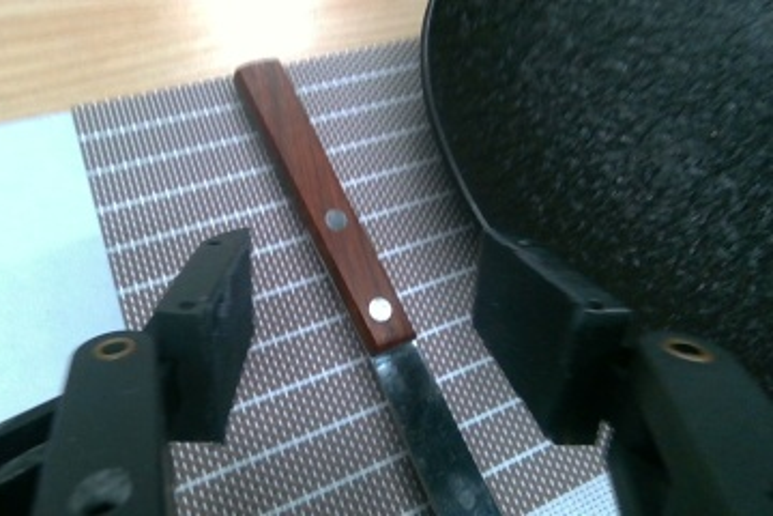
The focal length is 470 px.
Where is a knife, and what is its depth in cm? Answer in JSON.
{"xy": [445, 467], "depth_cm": 11.3}
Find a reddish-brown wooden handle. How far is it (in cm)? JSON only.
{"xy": [265, 89], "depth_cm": 14.4}
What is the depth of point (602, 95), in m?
0.16
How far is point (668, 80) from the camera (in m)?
0.17
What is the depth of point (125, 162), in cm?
14.0
